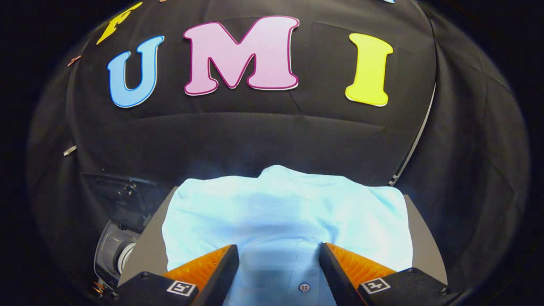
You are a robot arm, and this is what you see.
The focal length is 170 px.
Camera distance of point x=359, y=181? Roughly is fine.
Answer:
66 centimeters.
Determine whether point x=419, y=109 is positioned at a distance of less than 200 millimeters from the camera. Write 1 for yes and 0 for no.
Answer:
0
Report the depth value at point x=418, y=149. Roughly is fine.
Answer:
54 centimeters.
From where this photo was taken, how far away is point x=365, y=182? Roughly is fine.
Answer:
66 centimeters.
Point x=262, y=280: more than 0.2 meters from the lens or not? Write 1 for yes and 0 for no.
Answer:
0
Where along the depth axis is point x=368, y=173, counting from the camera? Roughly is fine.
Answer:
63 centimeters.
